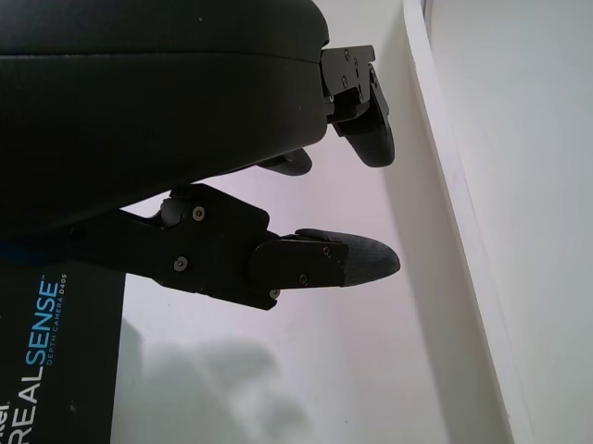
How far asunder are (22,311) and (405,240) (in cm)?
38.8

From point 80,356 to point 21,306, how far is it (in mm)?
34

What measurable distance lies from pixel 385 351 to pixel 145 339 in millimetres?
293

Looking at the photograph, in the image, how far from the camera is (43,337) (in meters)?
0.146

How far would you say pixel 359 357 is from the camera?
432 mm

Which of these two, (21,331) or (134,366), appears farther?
(134,366)

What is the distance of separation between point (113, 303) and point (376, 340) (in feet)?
1.083

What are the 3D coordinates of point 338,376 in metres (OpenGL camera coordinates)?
(0.052, -0.187, -0.429)

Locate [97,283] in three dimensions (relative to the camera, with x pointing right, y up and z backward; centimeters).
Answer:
(-9.8, -3.2, -17.9)

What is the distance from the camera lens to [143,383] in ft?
0.768

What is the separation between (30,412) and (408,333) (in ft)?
1.264

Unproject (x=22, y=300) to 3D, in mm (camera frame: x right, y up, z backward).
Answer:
(-107, -32, -142)

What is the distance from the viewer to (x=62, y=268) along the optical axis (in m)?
0.163

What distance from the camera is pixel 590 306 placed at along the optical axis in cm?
44.7

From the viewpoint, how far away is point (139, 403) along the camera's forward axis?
0.752 ft

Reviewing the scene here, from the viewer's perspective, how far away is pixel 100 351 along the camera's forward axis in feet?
0.554

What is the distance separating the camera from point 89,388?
0.158m

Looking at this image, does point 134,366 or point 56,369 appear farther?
point 134,366

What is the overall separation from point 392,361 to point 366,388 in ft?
0.145

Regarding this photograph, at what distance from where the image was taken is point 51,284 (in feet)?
0.511
